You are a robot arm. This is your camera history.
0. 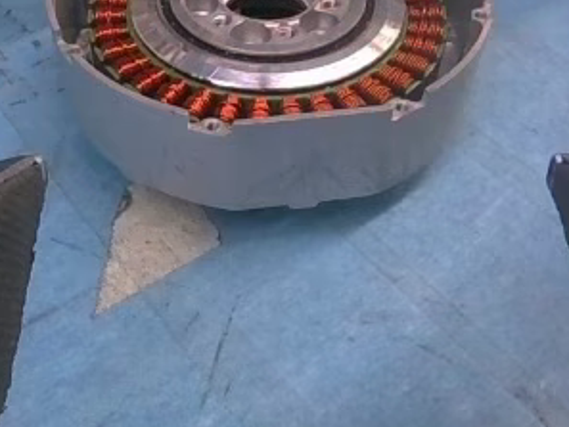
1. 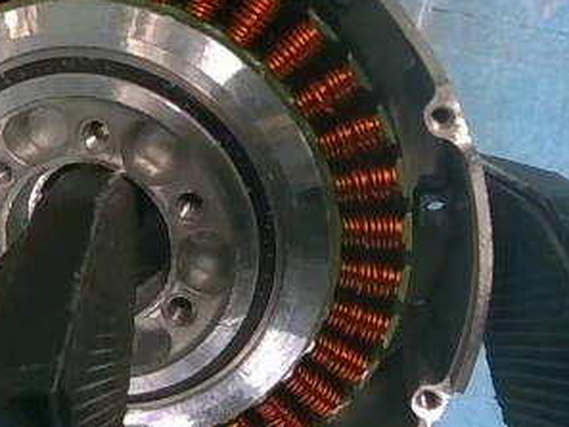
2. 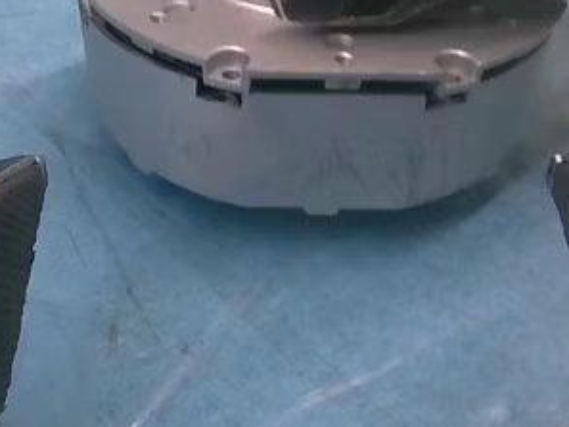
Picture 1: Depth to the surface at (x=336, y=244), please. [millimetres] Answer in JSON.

{"result_mm": 96}

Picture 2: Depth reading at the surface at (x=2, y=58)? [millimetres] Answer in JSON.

{"result_mm": 182}

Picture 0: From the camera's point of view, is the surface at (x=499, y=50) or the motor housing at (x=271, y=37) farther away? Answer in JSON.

{"result": "surface at (x=499, y=50)"}

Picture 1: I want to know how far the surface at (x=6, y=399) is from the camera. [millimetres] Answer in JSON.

{"result_mm": 61}

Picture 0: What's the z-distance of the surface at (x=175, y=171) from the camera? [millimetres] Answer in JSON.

{"result_mm": 146}

